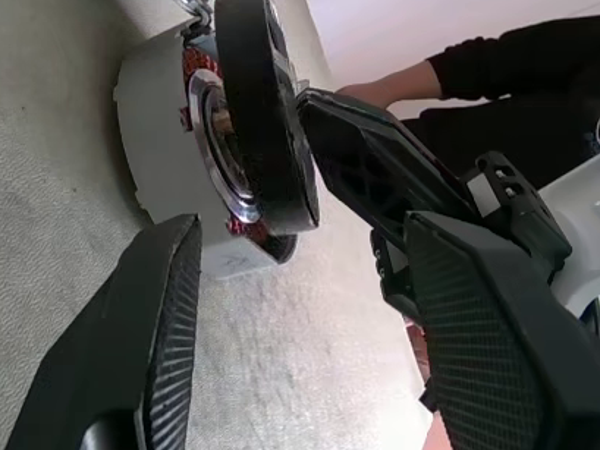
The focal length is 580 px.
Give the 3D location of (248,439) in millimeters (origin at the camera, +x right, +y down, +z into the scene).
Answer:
(-18, 73, 200)

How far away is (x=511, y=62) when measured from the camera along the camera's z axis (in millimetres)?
949

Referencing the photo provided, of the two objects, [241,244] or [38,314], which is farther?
[241,244]

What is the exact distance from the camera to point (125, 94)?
6.68 inches

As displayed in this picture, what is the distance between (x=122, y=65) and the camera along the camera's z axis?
7.00 inches

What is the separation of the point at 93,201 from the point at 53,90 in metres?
0.033

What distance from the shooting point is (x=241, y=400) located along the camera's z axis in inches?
8.02

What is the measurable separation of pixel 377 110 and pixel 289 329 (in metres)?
0.119

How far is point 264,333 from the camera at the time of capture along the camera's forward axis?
239 millimetres

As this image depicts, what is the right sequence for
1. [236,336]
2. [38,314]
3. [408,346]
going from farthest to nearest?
[408,346], [236,336], [38,314]

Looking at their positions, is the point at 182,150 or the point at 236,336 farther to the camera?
the point at 236,336

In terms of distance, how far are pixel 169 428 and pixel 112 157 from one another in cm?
11.4

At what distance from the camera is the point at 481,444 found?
0.079 m

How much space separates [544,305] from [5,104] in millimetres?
122

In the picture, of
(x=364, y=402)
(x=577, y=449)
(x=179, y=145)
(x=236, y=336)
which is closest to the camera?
(x=577, y=449)

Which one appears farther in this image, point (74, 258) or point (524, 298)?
point (74, 258)

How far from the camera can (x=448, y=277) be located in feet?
0.295

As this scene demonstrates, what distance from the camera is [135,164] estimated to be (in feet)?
0.550

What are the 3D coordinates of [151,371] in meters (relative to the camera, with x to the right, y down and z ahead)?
(-0.017, 0.017, 0.065)

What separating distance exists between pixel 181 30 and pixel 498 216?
0.122 m

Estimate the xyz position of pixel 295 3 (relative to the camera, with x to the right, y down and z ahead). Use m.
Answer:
(-0.005, -0.257, 0.653)

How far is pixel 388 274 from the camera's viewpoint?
9.30 inches

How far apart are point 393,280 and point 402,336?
0.386 m
